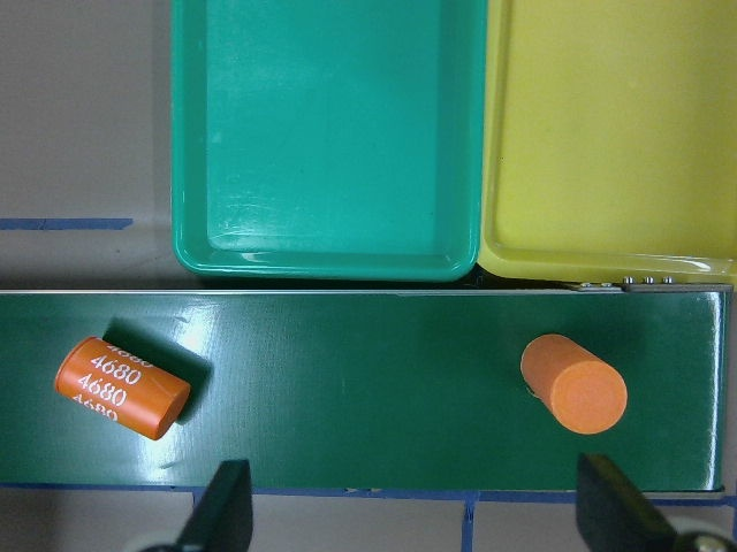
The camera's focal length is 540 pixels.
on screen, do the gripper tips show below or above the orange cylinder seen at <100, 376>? Below.
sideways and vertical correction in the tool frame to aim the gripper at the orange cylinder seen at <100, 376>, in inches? Left 8.1 in, then down 1.5 in.
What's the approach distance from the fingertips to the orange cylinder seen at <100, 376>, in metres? 0.217 m.
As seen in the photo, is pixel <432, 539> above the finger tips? No.
